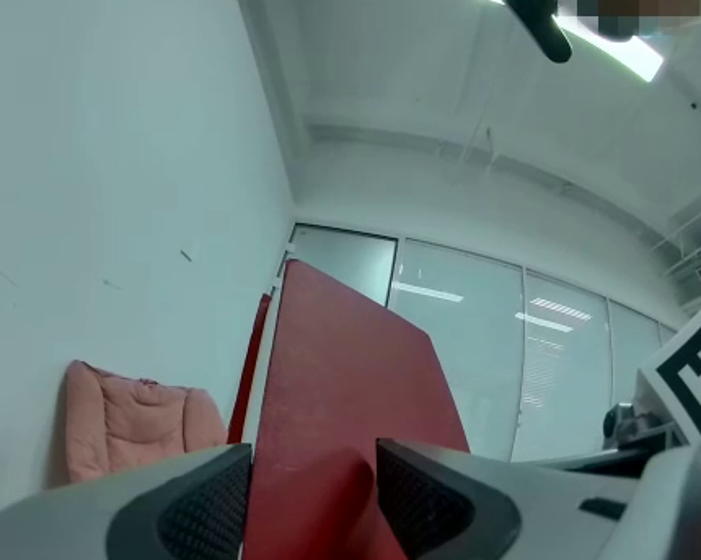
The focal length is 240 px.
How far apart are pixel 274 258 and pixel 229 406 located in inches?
46.24

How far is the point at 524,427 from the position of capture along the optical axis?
1.455 meters

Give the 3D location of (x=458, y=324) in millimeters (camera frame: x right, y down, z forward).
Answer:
(813, 316, 1774)

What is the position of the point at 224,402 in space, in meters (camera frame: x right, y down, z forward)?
(-0.819, 0.802, 1.344)

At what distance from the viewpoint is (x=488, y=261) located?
202.0cm

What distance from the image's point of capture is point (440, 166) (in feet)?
8.101

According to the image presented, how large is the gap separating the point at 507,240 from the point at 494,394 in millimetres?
1332

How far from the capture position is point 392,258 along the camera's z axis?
6.582 feet

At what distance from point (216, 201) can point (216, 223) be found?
114 millimetres

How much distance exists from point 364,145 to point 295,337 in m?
2.911

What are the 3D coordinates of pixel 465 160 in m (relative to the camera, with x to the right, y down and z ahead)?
(1.131, -1.179, 2.282)

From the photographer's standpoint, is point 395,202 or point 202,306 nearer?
point 202,306

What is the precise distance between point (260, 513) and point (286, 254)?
6.698 feet

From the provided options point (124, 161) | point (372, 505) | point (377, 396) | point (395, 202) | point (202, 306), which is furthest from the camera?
point (395, 202)

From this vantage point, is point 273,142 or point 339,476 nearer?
point 339,476

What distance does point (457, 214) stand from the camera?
86.38 inches

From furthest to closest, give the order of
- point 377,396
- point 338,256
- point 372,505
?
point 338,256 → point 377,396 → point 372,505

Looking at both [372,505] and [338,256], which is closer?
[372,505]

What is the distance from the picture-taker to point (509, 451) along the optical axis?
1.382 meters

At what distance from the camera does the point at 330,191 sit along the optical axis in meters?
2.294

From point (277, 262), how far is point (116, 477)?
200.8cm

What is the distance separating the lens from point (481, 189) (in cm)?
234.4

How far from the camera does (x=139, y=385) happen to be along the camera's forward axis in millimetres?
622
